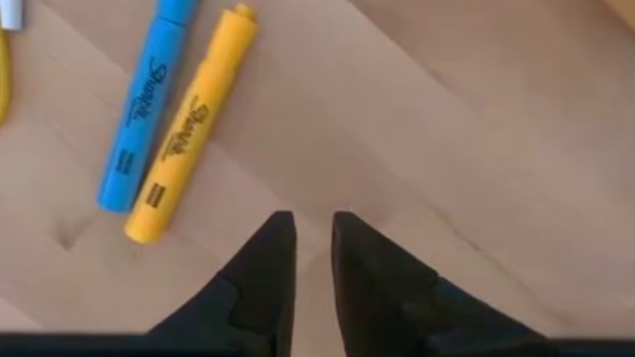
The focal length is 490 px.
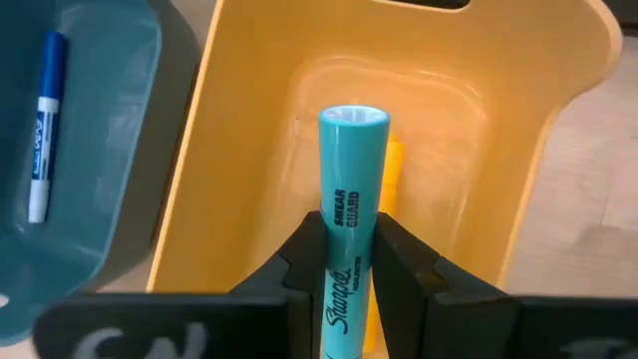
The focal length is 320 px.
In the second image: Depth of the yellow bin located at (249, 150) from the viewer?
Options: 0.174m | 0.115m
0.174m
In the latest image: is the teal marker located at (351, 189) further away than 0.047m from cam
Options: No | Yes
Yes
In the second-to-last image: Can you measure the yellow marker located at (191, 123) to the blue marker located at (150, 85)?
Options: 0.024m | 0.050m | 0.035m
0.024m
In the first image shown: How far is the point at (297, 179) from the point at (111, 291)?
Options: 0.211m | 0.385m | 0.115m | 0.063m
0.115m
